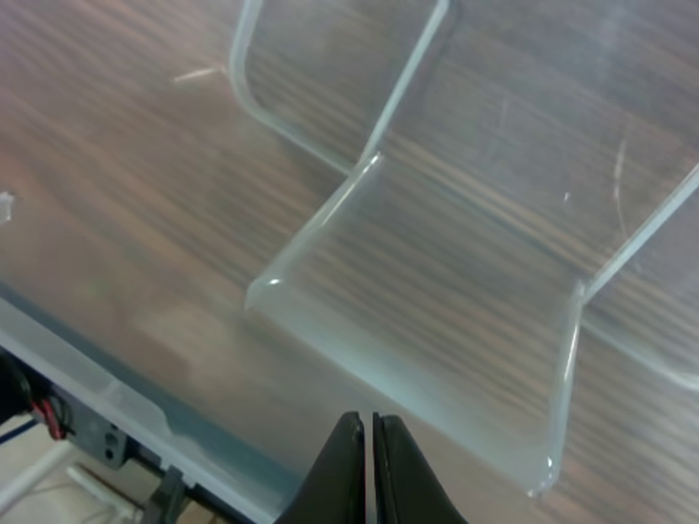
> Find the real distance, not the image one, between point (449, 462) and point (312, 223).
A: 14.7 cm
B: 5.2 cm
C: 8.8 cm
D: 3.1 cm
A
> Find the real distance, not the image one, between point (191, 37) and point (492, 501).
A: 27.2 cm
B: 12.7 cm
A
> Find the real distance, not the image one, between point (124, 312) and point (190, 53).
A: 7.5 cm
B: 16.4 cm
B
> Along the viewing direction, how far away is point (191, 37)?
A: 20.3 cm
B: 11.0 cm
A
> Next: point (492, 501) or point (124, 312), which is closer to the camera?
A: point (124, 312)
B: point (492, 501)
B
